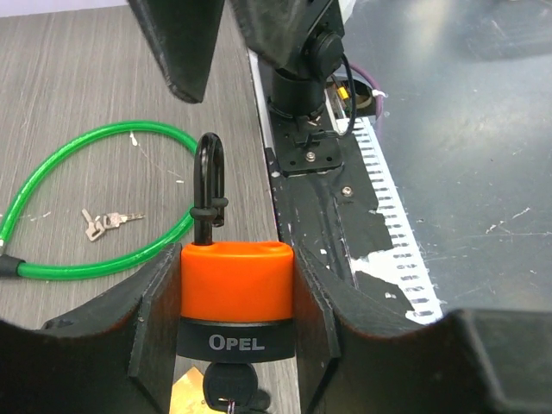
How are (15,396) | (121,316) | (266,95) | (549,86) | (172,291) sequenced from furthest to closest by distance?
1. (549,86)
2. (266,95)
3. (172,291)
4. (121,316)
5. (15,396)

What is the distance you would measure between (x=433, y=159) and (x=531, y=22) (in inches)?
12.10

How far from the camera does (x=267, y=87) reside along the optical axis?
1.528 feet

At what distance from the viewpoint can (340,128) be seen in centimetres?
44.6

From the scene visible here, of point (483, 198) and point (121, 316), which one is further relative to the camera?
point (483, 198)

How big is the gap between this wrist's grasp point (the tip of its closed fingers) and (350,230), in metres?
0.24

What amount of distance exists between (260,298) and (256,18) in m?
0.09

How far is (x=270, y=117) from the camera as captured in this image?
438 millimetres

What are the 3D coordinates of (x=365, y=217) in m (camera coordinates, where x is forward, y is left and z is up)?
(0.382, -0.088, -0.011)

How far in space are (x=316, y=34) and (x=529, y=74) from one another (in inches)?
13.00

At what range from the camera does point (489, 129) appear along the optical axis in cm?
45.0

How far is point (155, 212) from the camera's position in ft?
1.24

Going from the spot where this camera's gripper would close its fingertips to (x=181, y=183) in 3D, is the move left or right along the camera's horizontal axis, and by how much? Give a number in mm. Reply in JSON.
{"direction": "left", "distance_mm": 86}

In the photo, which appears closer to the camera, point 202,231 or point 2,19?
point 202,231

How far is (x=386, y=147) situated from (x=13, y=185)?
0.42 metres

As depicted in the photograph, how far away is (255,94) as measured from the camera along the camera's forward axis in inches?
18.73

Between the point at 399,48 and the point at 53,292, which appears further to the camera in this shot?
the point at 399,48

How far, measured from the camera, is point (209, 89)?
475 millimetres

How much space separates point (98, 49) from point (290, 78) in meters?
0.31

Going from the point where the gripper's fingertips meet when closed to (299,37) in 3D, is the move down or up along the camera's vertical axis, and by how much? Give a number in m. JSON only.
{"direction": "up", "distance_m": 0.166}

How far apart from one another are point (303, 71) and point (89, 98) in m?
0.29

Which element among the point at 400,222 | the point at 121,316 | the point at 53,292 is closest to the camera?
the point at 121,316

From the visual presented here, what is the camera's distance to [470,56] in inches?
20.36

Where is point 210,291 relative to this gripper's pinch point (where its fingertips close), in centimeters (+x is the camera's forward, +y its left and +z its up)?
(-1.8, 0.6, -1.1)

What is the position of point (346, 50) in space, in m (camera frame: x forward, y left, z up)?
(0.519, -0.095, 0.214)

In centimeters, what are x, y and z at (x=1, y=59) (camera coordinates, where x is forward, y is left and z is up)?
(49.8, 39.5, 21.3)

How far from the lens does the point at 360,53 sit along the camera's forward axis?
1.695 ft
